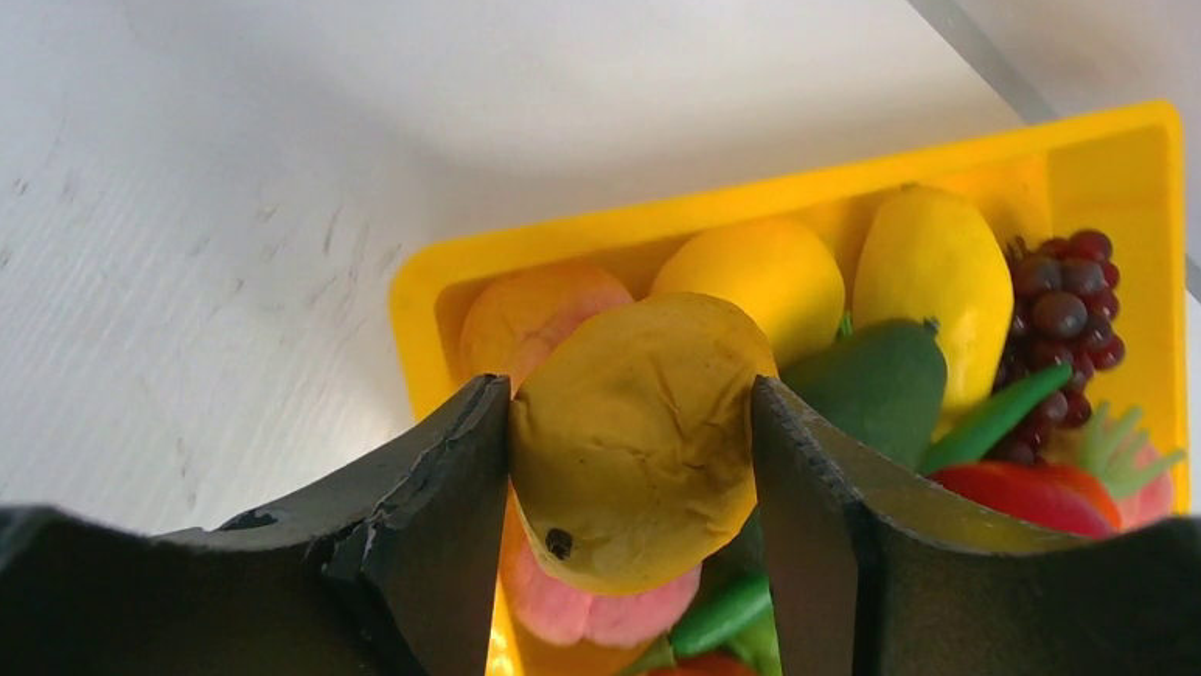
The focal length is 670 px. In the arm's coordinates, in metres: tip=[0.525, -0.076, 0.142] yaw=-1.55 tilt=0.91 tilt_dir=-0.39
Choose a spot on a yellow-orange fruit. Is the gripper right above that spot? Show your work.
Yellow-orange fruit: pixel (634, 428)
Spot straight below the gripper: (625, 399)
Gap right in the picture ~ -0.008 m
Gap up in the picture ~ -0.001 m
Picture right, in the arm's axes = (cos(yaw), sin(yaw)) = (cos(-1.55), sin(-1.55)) = (0.021, -1.000)
Picture up, in the arm's axes = (-sin(yaw), cos(yaw)) = (1.000, 0.021)
Move = gap right * picture right + gap up * picture up = -0.008 * (0.021, -1.000) + (-0.001) * (1.000, 0.021) = (-0.001, 0.008) m
Goal = tip + move = (0.525, -0.076) + (-0.001, 0.008) = (0.524, -0.068) m
Length of the move = sqrt((-0.001)**2 + 0.008**2) = 0.008 m
Lined up (within 0.02 m)? 0.008 < 0.02, so yes
